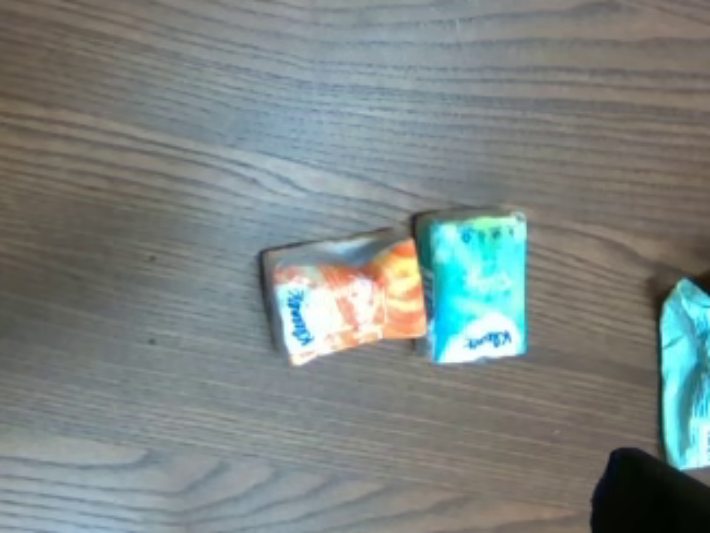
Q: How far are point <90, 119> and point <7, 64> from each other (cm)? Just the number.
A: 4.6
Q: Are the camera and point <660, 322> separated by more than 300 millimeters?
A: yes
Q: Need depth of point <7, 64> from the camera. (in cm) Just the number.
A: 31.0
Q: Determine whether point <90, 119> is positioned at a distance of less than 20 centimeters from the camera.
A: no
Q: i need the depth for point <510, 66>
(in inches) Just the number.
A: 15.0
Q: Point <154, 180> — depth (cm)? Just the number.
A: 33.9
